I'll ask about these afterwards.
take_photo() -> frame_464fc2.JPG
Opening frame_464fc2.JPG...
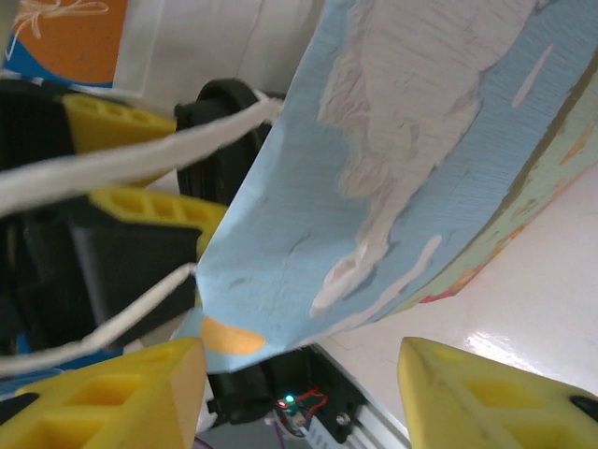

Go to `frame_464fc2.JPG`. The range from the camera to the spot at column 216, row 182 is 16 centimetres.
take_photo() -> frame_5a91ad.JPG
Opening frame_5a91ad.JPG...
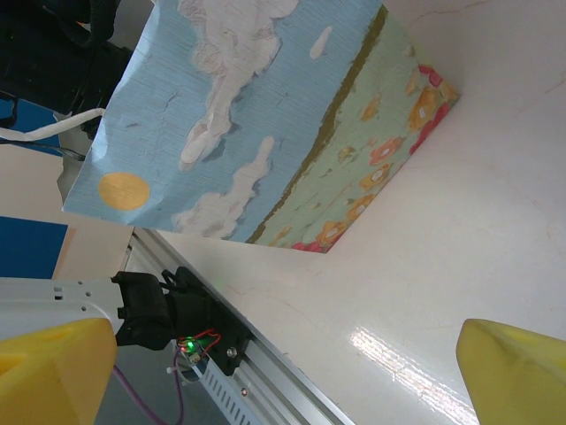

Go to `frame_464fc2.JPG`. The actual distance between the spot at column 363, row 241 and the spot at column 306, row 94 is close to 6 centimetres.
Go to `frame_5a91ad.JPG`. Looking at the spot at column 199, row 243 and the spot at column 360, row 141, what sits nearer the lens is the spot at column 360, row 141.
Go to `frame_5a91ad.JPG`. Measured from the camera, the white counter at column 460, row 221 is 31 centimetres away.
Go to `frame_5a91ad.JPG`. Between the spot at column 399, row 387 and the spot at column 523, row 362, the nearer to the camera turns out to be the spot at column 523, row 362.
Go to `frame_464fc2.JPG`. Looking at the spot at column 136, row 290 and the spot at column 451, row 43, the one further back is the spot at column 136, row 290.
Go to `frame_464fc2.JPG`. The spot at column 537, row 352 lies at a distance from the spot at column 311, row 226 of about 26 centimetres.
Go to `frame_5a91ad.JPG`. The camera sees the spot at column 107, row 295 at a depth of 40 centimetres.
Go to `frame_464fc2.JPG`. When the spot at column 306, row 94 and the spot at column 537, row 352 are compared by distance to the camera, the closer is the spot at column 306, row 94.
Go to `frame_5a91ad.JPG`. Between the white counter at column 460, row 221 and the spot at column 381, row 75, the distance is 15 centimetres.
